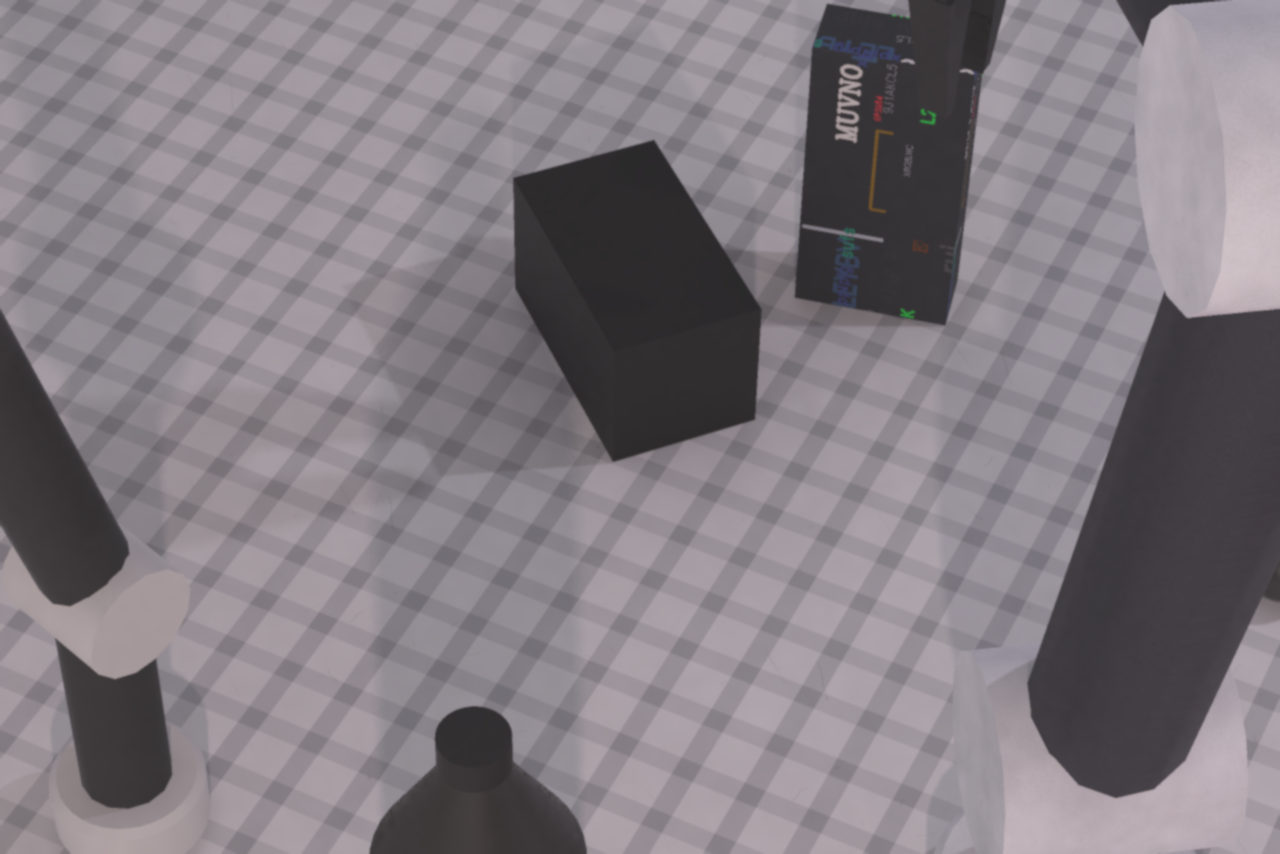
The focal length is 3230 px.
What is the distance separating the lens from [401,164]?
193.0cm

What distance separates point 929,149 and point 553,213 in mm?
209

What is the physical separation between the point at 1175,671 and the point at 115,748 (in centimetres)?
51.6

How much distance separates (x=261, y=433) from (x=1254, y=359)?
796 millimetres

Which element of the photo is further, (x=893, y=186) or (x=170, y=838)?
(x=893, y=186)

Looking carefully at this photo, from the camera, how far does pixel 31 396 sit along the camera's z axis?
4.369 ft

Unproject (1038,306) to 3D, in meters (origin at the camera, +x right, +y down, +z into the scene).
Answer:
(0.229, -0.069, 1.854)

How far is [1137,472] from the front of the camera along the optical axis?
120.5cm

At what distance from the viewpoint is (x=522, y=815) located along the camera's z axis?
1.261m

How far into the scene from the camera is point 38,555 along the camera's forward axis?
4.611 feet

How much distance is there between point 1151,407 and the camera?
1.172 m

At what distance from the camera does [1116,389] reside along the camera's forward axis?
1.809 metres

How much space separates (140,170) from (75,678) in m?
0.511

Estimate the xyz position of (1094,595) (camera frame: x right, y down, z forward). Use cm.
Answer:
(18.2, 6.7, 128.9)

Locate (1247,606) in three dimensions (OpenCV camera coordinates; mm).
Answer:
(239, 71, 1272)

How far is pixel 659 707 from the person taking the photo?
164.8 cm

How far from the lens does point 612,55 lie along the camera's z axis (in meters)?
2.002

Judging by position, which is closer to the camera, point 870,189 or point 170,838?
point 170,838

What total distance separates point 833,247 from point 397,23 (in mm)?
362

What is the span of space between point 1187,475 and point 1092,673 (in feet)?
0.569

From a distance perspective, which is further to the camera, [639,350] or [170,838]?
[639,350]
